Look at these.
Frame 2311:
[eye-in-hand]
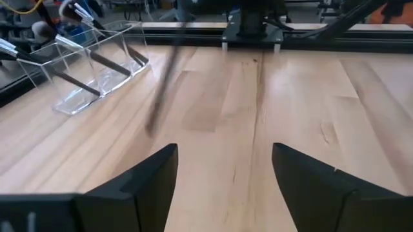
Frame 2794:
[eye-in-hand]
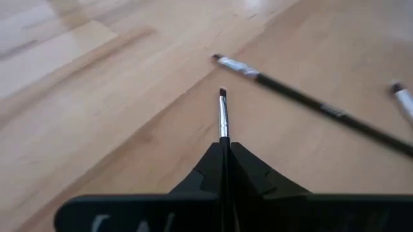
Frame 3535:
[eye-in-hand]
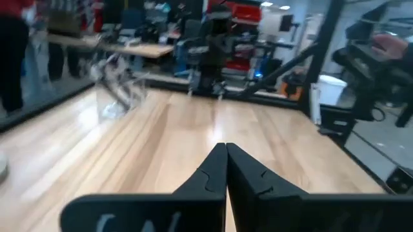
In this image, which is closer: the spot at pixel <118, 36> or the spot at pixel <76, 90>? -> The spot at pixel <76, 90>
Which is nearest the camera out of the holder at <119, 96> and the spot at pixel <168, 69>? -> The holder at <119, 96>
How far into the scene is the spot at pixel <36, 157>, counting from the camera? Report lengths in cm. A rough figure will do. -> 34 centimetres
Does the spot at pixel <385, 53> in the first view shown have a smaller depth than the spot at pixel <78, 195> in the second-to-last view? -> No
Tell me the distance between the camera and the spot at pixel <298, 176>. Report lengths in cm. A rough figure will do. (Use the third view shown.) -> 40 centimetres
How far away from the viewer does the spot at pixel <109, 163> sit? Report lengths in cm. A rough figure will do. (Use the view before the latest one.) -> 12 centimetres
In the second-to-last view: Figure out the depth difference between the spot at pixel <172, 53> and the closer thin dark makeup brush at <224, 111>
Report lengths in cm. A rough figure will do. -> 3 centimetres
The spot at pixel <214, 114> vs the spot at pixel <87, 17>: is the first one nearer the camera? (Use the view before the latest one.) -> Yes
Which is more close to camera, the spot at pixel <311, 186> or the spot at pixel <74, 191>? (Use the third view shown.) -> The spot at pixel <74, 191>
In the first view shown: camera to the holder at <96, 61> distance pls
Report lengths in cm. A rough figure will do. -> 32 centimetres
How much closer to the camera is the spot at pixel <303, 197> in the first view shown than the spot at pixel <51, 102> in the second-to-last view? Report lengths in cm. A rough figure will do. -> 6 centimetres
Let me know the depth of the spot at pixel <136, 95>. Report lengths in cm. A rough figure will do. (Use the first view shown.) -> 33 centimetres
